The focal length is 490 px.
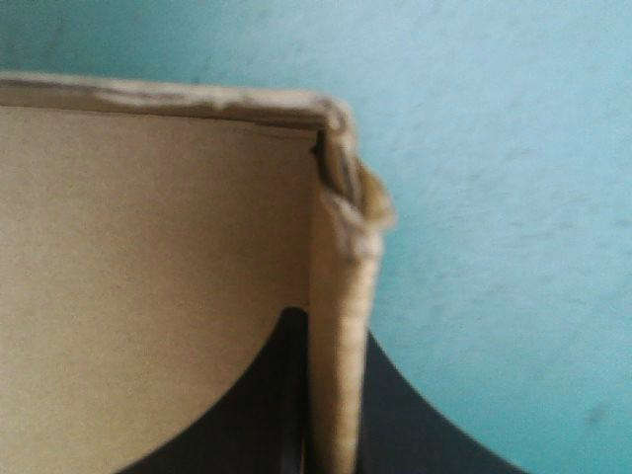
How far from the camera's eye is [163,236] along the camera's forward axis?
0.504ft

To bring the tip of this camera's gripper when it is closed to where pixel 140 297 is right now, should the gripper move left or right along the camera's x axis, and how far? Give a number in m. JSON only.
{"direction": "left", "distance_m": 0.058}

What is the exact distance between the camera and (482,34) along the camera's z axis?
16.3 cm

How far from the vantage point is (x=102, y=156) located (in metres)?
0.15

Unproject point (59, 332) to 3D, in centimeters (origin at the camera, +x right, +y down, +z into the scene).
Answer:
(-8.3, 3.9, 16.1)

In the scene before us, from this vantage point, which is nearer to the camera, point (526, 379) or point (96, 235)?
point (96, 235)

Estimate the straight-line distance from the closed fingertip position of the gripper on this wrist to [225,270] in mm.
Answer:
49

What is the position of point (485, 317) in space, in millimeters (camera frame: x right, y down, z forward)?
(63, 38, 180)

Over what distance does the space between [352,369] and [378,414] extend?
0.048 feet

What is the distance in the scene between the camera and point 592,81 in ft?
0.55

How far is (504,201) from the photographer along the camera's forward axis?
172 millimetres

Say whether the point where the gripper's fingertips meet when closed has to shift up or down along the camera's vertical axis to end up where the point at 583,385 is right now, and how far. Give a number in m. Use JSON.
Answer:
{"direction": "down", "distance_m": 0.033}

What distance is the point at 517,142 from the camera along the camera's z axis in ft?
0.56

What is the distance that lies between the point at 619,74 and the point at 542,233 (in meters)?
0.06

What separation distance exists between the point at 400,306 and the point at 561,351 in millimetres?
64

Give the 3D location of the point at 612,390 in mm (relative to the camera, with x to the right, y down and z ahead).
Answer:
(115, 68, 189)

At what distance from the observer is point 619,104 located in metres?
0.17

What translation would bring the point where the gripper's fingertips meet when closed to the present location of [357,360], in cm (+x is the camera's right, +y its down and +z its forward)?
(0.7, -0.5, -3.0)

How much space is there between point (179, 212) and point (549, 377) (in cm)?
14.9

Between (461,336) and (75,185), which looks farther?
(461,336)

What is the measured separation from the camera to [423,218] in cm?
17.3

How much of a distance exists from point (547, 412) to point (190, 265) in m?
0.15

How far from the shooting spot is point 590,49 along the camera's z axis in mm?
166

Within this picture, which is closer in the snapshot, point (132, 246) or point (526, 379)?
point (132, 246)
